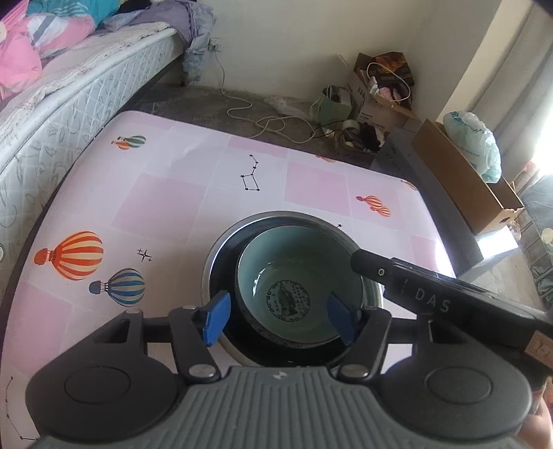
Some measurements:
[request] Find a teal ceramic bowl and give the pixel.
[reply] (x=297, y=287)
[request] how far is the steel bowl located at (x=221, y=249) from the surface at (x=129, y=128) in real life
Use cm. Digits only.
[reply] 30.0
[request] If I drew a straight line from the surface at (x=193, y=173) to the surface at (x=255, y=321), how long would it be (cm)? Digits only.
[reply] 23.0
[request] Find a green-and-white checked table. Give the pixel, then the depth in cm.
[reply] not in this picture
